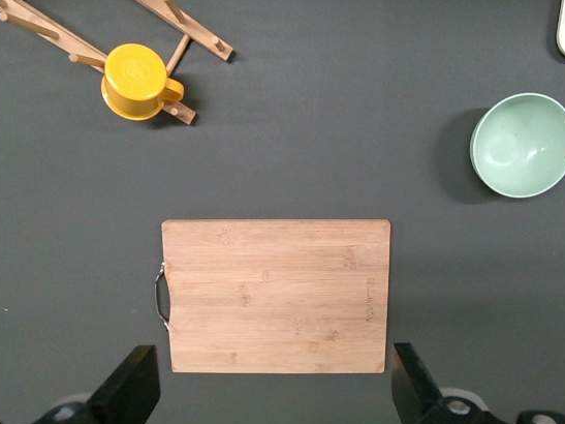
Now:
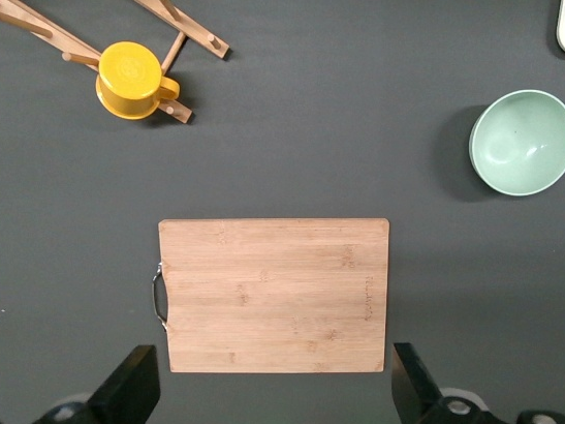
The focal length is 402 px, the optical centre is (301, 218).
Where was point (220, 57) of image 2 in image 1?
[224, 59]
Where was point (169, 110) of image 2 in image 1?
[174, 111]
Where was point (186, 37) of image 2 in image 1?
[190, 40]
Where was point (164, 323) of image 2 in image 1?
[166, 323]
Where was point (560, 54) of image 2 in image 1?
[560, 58]
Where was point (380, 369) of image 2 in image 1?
[381, 370]
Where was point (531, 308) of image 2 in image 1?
[531, 310]
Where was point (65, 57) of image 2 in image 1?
[72, 58]
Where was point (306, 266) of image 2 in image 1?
[308, 266]
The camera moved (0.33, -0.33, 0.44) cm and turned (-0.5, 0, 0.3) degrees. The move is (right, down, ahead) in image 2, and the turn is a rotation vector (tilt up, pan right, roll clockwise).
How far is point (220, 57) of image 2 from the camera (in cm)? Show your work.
Match in image 1: (224, 59)
Lens distortion: small
With the camera's turn undone = (224, 59) rotated by (0.5, 0, -0.3) degrees = (223, 55)
Disparity in x = 223 - 220 = 3 px, too small to triangulate
Estimated depth: about 53.9 cm
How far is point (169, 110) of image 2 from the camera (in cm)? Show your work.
Match in image 1: (174, 111)
Lens distortion: small
With the camera's turn undone = (174, 111) rotated by (0.5, 0, -0.3) degrees = (173, 108)
Disparity in x = 173 - 169 = 4 px, too small to triangulate
Estimated depth: about 52.0 cm
